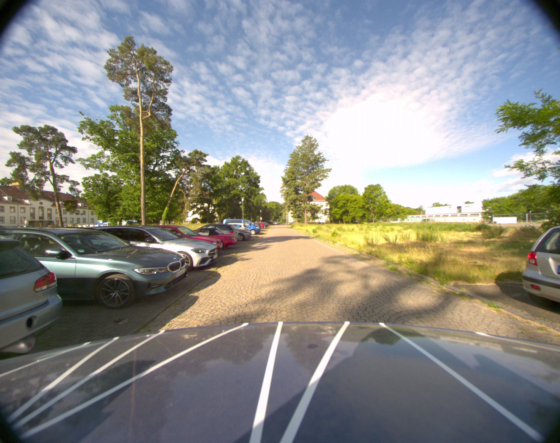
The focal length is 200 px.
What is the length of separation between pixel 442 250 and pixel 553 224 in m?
4.46

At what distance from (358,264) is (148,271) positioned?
6.76m

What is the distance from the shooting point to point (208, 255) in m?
6.62

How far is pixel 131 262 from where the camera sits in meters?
4.10

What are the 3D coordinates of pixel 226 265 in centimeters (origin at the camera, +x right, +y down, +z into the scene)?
(-222, 167, 793)

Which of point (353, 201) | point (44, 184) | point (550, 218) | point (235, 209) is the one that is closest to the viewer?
point (550, 218)

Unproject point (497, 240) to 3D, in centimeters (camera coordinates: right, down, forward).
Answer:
(1386, 106, 1257)

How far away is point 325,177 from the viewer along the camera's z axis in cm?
5952

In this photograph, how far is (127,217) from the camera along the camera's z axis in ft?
200

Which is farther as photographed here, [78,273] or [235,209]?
[235,209]

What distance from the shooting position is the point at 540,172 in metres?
7.25

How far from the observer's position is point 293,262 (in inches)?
309

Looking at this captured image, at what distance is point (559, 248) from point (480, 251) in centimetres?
724

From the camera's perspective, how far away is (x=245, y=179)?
71204mm

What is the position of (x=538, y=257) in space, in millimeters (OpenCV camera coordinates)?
(4199, 555, 3204)

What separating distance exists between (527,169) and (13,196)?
125955mm

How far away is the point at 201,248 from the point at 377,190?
55048 millimetres

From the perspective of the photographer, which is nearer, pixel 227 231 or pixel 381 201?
pixel 227 231

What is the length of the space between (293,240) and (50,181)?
2184 inches

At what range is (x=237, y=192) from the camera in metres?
70.5

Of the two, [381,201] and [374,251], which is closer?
[374,251]

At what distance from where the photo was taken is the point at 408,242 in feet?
41.0

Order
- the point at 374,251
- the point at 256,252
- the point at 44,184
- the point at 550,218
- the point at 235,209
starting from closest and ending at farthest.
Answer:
the point at 550,218
the point at 374,251
the point at 256,252
the point at 44,184
the point at 235,209
